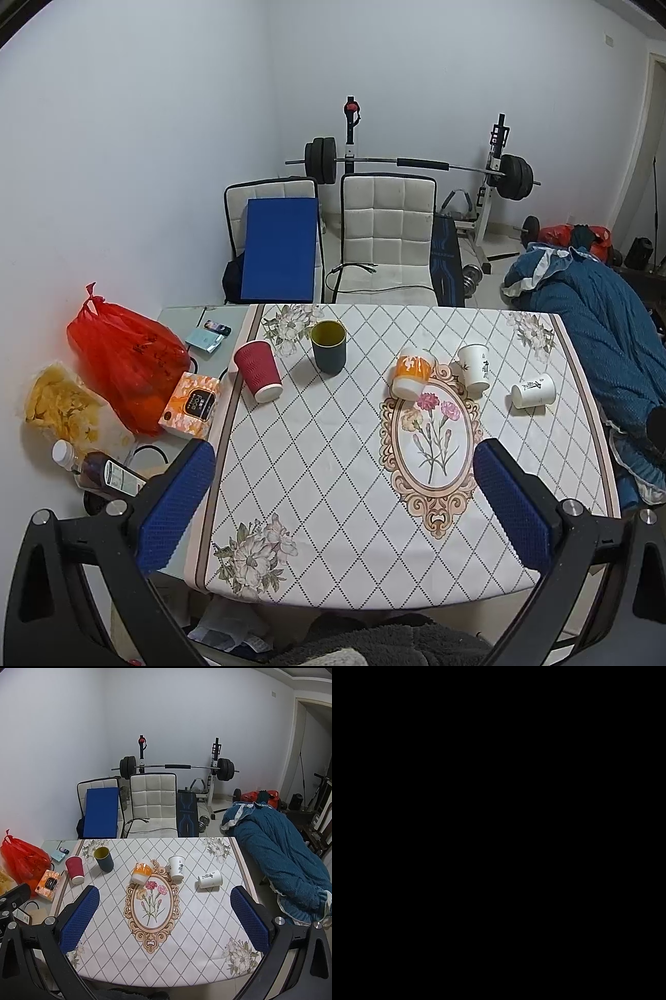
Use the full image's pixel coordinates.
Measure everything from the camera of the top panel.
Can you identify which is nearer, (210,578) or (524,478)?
(524,478)

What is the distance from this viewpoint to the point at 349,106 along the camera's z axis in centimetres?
152.4

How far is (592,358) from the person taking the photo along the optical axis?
1.063 metres

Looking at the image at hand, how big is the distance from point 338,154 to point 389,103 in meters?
0.515

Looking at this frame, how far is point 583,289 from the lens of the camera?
1.316 meters

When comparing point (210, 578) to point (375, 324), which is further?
point (375, 324)

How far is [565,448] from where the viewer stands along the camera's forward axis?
0.499 m

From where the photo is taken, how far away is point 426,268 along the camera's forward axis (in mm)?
1363

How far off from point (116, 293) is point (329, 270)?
3.373 feet

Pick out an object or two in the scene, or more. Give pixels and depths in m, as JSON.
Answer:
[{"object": "counter", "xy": [341, 538], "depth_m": 0.443}]

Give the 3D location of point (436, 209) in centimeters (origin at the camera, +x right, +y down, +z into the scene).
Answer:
(78.9, -96.0, 219.6)

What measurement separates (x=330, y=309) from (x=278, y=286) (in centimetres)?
45.9

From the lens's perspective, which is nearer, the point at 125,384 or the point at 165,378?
the point at 125,384

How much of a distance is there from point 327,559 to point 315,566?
2.3 centimetres

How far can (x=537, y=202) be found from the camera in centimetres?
203.0

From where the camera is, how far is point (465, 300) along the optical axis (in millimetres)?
1788

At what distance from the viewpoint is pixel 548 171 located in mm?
1803

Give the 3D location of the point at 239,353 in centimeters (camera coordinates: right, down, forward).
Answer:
(-19.1, 4.1, 62.2)
